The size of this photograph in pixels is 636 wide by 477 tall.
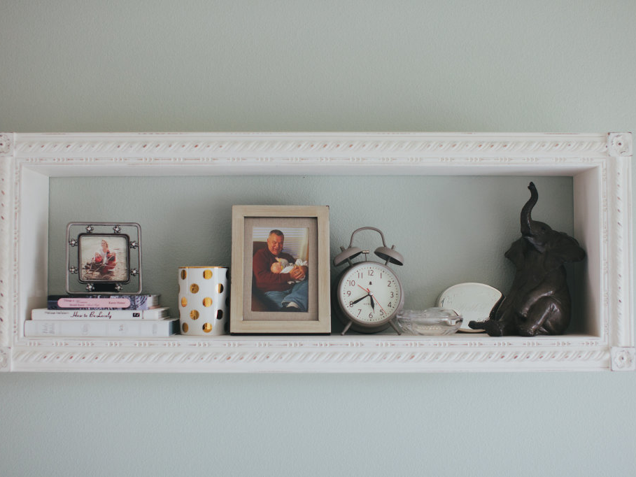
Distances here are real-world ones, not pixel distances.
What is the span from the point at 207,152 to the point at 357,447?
0.81m

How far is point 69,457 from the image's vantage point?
4.33 feet

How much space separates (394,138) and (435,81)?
29cm

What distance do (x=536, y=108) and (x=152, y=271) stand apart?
107cm

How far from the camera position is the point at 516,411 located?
4.40 feet

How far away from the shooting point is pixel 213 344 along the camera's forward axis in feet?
3.77

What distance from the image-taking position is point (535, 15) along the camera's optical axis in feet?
4.56

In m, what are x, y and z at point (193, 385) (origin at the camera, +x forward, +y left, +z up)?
(1.33, 0.31, -0.37)

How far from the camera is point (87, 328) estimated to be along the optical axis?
118 centimetres

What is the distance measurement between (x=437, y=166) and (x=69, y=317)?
90 cm

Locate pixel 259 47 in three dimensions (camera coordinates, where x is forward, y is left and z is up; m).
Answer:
(1.37, 0.15, 0.49)

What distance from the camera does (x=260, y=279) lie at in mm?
1220

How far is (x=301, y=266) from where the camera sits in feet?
4.02

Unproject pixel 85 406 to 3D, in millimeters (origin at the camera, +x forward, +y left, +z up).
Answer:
(1326, 586, -422)

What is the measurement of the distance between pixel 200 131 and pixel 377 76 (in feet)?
1.56

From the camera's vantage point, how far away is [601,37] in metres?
1.39

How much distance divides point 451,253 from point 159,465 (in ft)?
2.98

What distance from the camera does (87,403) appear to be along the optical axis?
1327 mm
